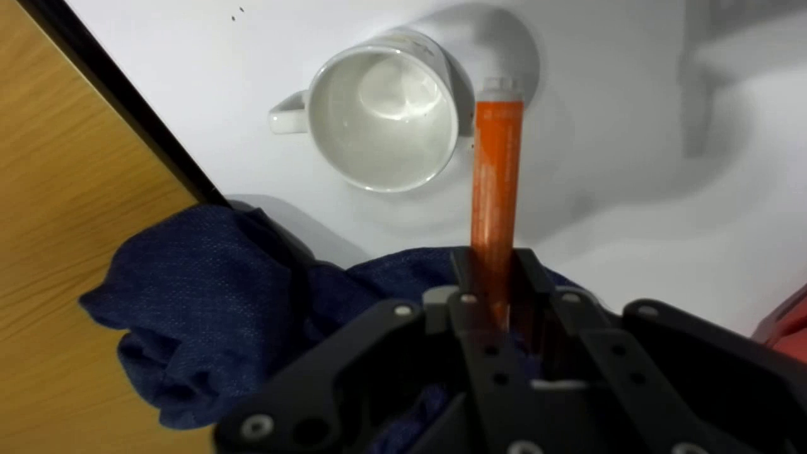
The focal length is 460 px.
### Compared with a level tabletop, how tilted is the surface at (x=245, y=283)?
around 71 degrees

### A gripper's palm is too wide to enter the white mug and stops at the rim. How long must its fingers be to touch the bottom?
around 8.0 centimeters

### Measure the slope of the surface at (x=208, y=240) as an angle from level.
around 55 degrees

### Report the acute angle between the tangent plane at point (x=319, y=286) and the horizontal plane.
around 40 degrees

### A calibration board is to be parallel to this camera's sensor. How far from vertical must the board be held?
around 54 degrees

